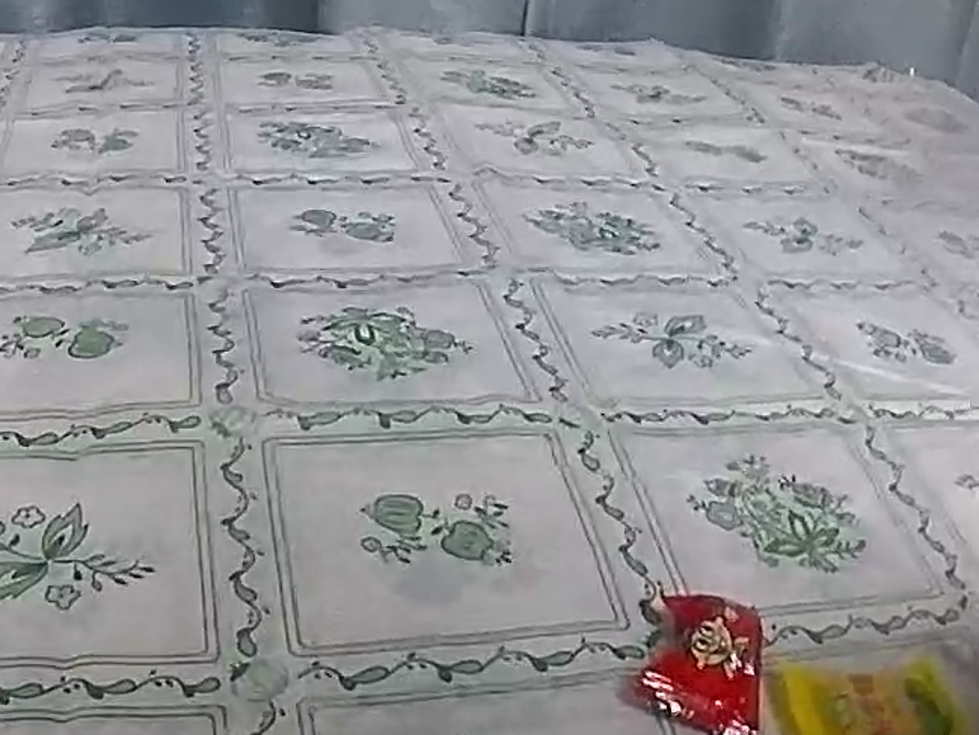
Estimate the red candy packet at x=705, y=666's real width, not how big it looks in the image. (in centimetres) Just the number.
2.7

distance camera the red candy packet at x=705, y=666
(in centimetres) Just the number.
25.9

